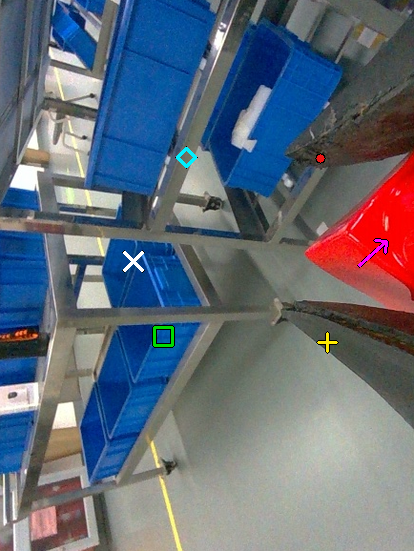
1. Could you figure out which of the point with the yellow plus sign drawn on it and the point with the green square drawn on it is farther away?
point with the green square drawn on it
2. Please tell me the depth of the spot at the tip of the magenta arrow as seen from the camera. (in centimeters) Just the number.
7.9
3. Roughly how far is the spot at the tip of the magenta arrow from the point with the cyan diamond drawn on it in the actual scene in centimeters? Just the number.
87.4
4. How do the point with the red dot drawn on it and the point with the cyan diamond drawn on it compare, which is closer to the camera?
point with the red dot drawn on it
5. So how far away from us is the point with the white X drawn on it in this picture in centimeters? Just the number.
156.2
